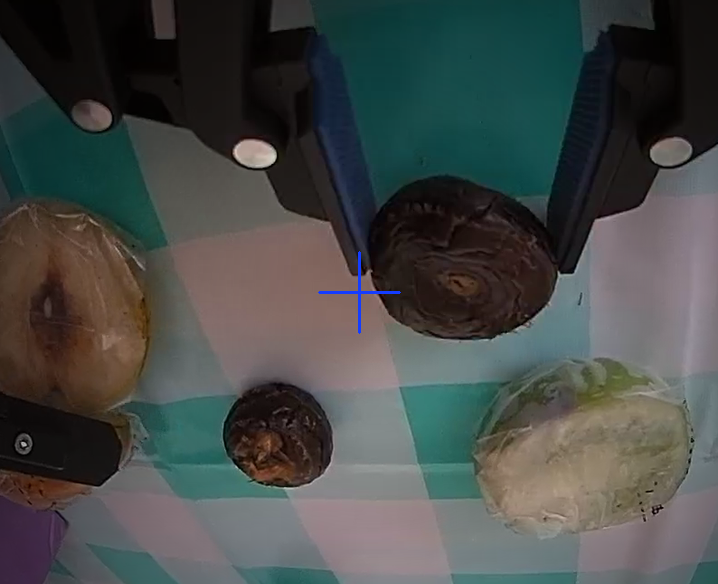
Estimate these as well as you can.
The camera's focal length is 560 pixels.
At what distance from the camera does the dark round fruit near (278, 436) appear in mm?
Somewhere near 161 mm.

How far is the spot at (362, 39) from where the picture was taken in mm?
Looks like 115 mm.

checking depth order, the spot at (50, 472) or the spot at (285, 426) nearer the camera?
The spot at (50, 472) is closer.

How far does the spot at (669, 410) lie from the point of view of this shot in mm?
Close to 112 mm.

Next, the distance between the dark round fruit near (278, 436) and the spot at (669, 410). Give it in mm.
Estimated: 108 mm.

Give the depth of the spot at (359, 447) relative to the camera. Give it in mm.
184 mm or so.

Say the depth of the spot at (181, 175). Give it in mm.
I'd say 142 mm.

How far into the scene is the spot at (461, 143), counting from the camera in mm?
Close to 123 mm.

